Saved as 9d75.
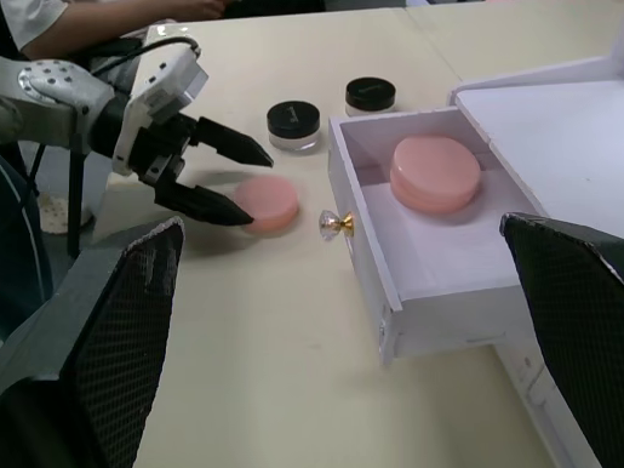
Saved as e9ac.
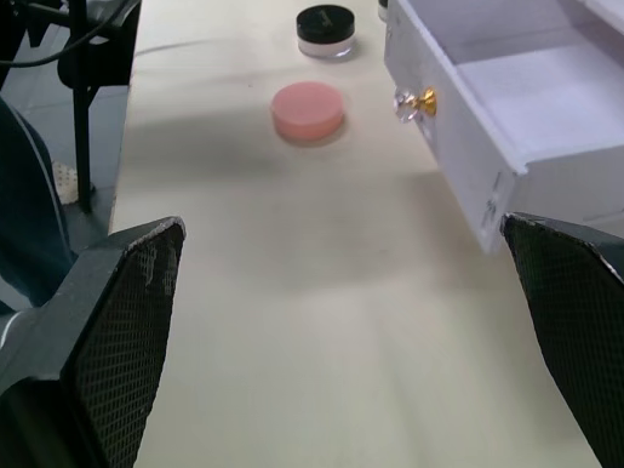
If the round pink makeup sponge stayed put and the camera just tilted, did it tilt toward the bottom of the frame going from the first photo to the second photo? yes
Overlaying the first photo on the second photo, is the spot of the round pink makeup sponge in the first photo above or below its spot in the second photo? below
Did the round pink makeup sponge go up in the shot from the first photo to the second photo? yes
